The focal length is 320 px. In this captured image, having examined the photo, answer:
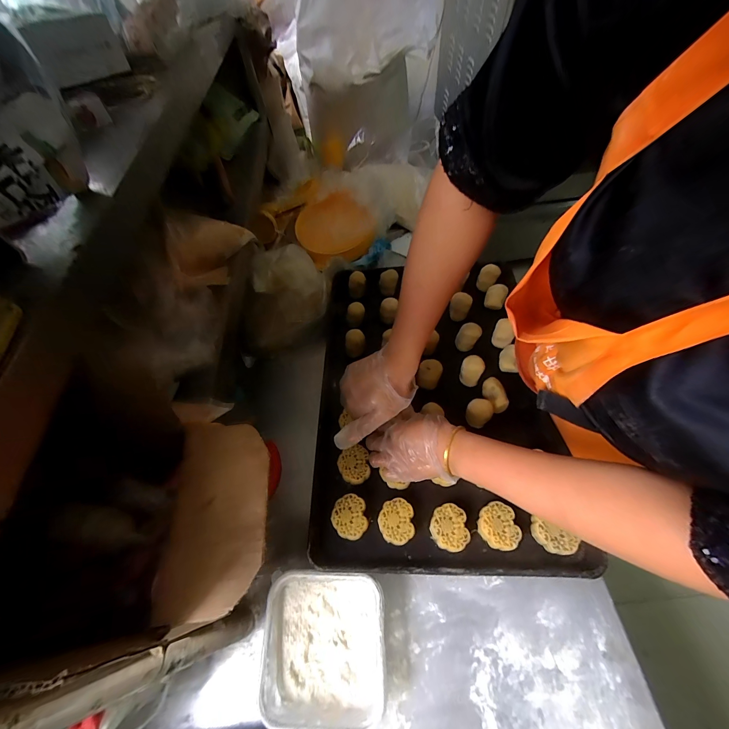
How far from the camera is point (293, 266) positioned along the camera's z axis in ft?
2.410

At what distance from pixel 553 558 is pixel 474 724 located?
0.745 ft

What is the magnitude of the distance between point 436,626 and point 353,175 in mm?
997

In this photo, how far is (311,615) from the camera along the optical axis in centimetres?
45.3

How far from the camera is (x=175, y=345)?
0.382 meters

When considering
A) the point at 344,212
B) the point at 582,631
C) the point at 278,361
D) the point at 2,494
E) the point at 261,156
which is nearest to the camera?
the point at 2,494

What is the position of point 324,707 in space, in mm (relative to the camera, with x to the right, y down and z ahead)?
(-51, 433, 402)

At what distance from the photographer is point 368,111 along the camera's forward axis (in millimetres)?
998

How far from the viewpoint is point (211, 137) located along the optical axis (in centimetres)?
70.5

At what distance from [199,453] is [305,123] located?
4.985ft

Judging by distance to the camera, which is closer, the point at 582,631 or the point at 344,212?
the point at 582,631

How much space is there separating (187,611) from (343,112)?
4.036 ft

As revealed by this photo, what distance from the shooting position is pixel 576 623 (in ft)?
1.459

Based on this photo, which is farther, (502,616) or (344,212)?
(344,212)

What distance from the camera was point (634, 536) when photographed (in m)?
0.264

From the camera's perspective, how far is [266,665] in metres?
0.408

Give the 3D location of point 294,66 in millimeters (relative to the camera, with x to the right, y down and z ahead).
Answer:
(-264, -1122, 1202)

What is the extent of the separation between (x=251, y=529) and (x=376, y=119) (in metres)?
1.220

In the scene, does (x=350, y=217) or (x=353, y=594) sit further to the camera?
(x=350, y=217)

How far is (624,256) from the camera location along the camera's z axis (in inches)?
8.14

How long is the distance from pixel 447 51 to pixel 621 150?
164.7cm

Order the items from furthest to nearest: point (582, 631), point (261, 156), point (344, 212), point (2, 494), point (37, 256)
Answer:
point (261, 156) → point (344, 212) → point (582, 631) → point (37, 256) → point (2, 494)

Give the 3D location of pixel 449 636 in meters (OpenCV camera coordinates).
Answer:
(0.120, 0.382, 0.448)
